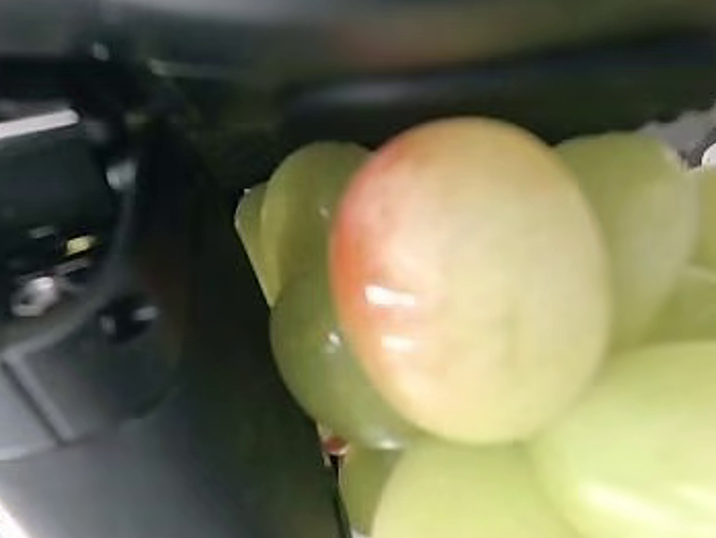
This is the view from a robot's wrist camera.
distance from camera to the spot at pixel column 440, row 183 ... 53mm
distance from camera to the spot at pixel column 314, row 290 ... 71mm
the spot at pixel column 413, row 469 range from camera ... 68mm
the spot at pixel column 230, row 456 distance from lens ... 61mm
depth at the spot at pixel column 696, row 191 ... 75mm
depth to the spot at pixel column 327, row 389 ... 68mm
the spot at pixel column 224, row 296 depth ... 64mm
